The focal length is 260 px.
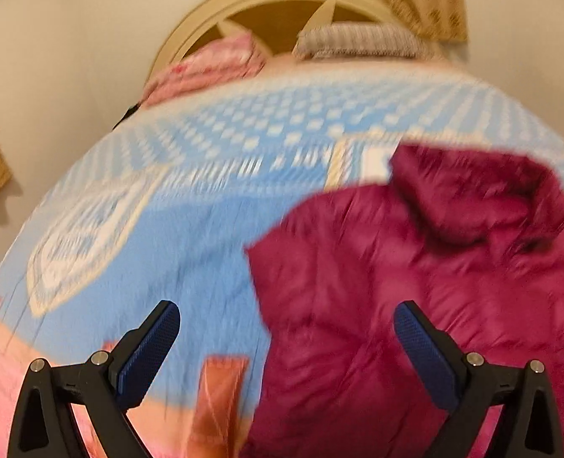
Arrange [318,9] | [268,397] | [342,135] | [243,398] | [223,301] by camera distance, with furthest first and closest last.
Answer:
[318,9] > [342,135] > [223,301] > [243,398] > [268,397]

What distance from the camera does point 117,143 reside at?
682mm

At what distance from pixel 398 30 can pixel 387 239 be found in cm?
121.2

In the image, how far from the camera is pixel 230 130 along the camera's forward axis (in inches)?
19.81

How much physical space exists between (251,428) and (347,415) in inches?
2.36

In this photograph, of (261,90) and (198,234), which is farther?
(261,90)

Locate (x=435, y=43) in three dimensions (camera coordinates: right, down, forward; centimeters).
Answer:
(87.2, -105.8, 99.7)

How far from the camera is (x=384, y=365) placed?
0.434ft

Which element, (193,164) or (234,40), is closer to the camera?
(193,164)

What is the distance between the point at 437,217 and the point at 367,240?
0.201 ft

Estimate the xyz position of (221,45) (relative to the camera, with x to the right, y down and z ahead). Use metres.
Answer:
(-0.317, -0.942, 1.060)

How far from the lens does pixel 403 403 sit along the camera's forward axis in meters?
0.112

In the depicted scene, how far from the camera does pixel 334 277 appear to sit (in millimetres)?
181

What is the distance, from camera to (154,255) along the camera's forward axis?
0.906 feet

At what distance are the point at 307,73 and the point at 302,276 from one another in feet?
2.795

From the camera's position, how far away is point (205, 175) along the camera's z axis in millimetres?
382

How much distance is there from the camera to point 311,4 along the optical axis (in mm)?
978

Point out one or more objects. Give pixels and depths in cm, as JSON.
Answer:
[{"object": "blue-and-pink bedspread", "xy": [165, 232], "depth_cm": 30.0}]
